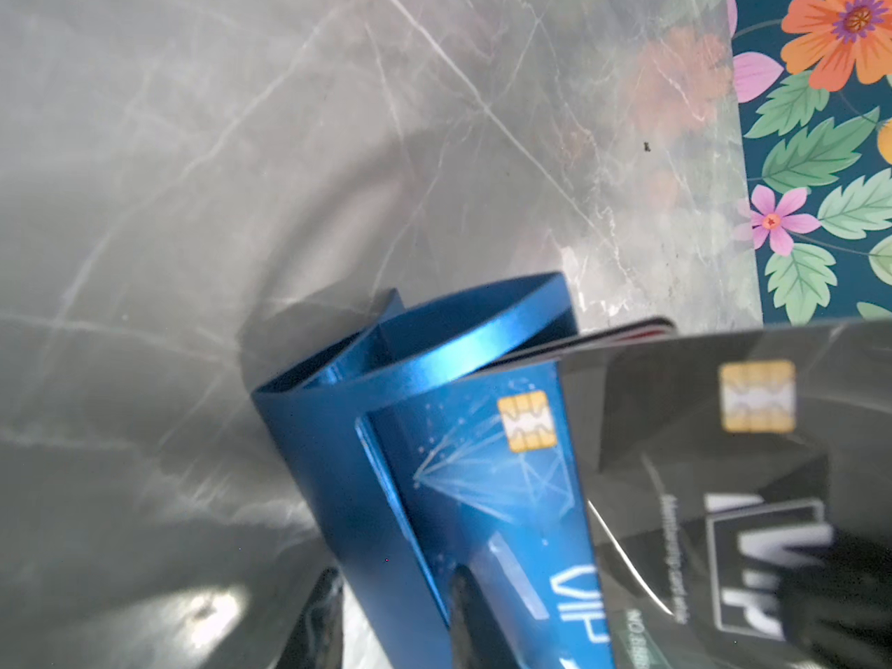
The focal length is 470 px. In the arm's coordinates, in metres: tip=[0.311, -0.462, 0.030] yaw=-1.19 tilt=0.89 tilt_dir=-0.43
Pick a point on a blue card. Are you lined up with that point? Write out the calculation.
Blue card: at (500, 483)
Where the gripper would land, going straight down: (408, 587)
Offset right in the picture ≈ 0.002 m
Offset up in the picture ≈ 0.022 m
Picture right, in the arm's axes = (cos(yaw), sin(yaw)) = (cos(-1.19), sin(-1.19)) = (0.372, -0.928)
Picture up, in the arm's axes = (-sin(yaw), cos(yaw)) = (0.928, 0.372)
Move = offset right · picture right + offset up · picture up = 0.002 · (0.372, -0.928) + 0.022 · (0.928, 0.372) = (0.021, 0.006) m
Target = tip + move = (0.311, -0.462) + (0.021, 0.006) = (0.332, -0.456) m
Length of the move = √(0.021² + 0.006²) = 0.022 m
Lined up (within 0.02 m)? 0.022 ≥ 0.02, so no
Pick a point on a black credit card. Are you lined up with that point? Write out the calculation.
Black credit card: at (772, 456)
Where the gripper would land, going straight down: (408, 587)
Offset right in the picture ≈ 0.016 m
Offset up in the picture ≈ 0.029 m
Picture right, in the arm's axes = (cos(yaw), sin(yaw)) = (cos(-1.19), sin(-1.19)) = (0.372, -0.928)
Picture up, in the arm's axes = (-sin(yaw), cos(yaw)) = (0.928, 0.372)
Move = offset right · picture right + offset up · picture up = 0.016 · (0.372, -0.928) + 0.029 · (0.928, 0.372) = (0.033, -0.004) m
Target = tip + move = (0.311, -0.462) + (0.033, -0.004) = (0.344, -0.466) m
Length of the move = √(0.033² + (-0.004)²) = 0.033 m
Lined up (within 0.02 m)? 0.033 ≥ 0.02, so no
